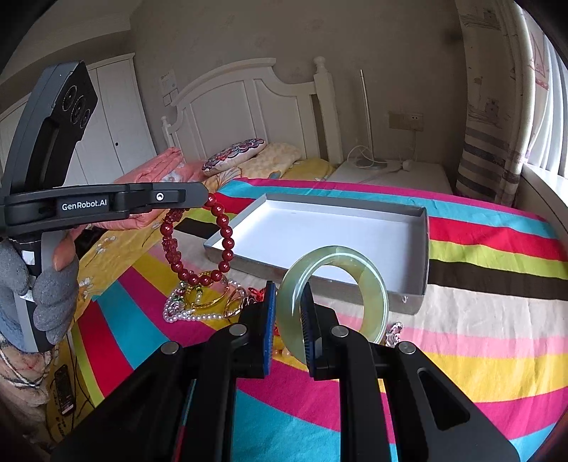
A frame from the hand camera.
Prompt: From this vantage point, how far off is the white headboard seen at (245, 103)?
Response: 1.143 metres

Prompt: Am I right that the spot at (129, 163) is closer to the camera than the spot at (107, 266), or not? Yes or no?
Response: No

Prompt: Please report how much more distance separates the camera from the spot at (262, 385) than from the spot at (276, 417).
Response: 0.027 metres

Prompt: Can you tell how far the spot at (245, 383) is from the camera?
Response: 0.162 metres

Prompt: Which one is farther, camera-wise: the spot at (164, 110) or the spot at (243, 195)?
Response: The spot at (164, 110)

